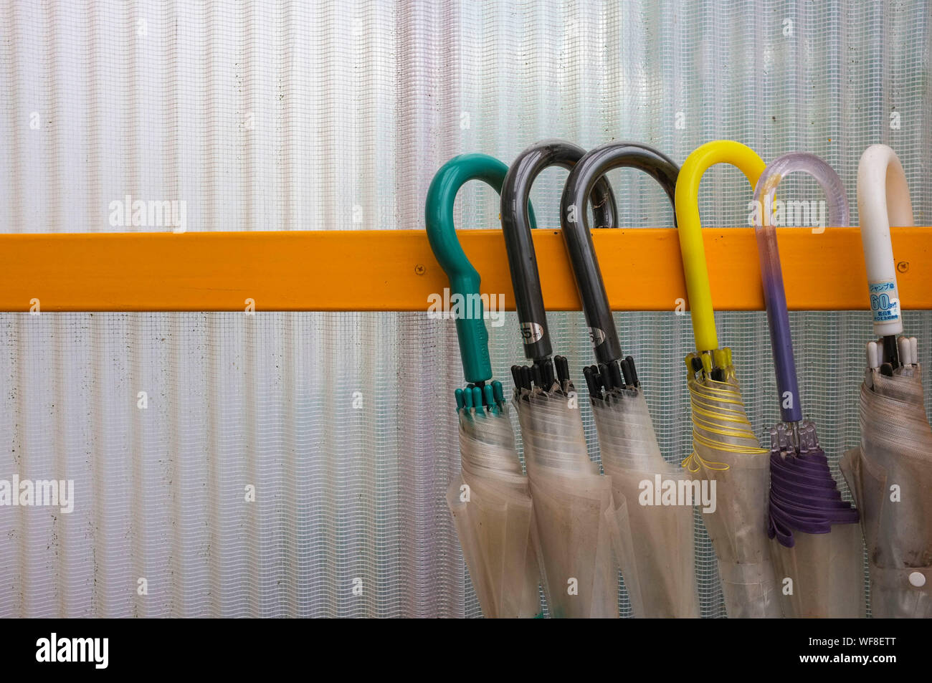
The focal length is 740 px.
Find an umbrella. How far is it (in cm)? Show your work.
Position in the image: (627, 400)
Endpoints: (590, 154), (664, 616)
Span in pixels = √((664 - 590)² + (616 - 154)²) = 468 px
Real span ≈ 33.5 cm
Depth = focal length × real span / span in pixels = 740 × 33.5 / 468 = 53.0 cm
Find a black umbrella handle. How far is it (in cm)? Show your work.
Position in the image: (583, 238)
Endpoints: (598, 360), (617, 142)
Span in pixels = √((617 - 598)² + (360 - 142)²) = 219 px
Real span ≈ 15.7 cm
Depth = focal length × real span / span in pixels = 740 × 15.7 / 219 = 53.1 cm
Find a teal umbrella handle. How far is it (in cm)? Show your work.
Position in the image: (457, 256)
Endpoints: (456, 158), (471, 381)
Span in pixels = √((471 - 456)² + (381 - 158)²) = 224 px
Real span ≈ 16.1 cm
Depth = focal length × real span / span in pixels = 740 × 16.1 / 224 = 53.2 cm
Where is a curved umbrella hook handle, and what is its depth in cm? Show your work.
Position in the image: (774, 267)
Endpoints: (782, 418), (797, 152)
Span in pixels = √((797 - 782)² + (418 - 152)²) = 266 px
Real span ≈ 19.4 cm
Depth = focal length × real span / span in pixels = 740 × 19.4 / 266 = 54.0 cm
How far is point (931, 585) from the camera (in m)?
0.519
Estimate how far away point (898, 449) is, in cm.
51.1
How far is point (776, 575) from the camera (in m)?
0.538
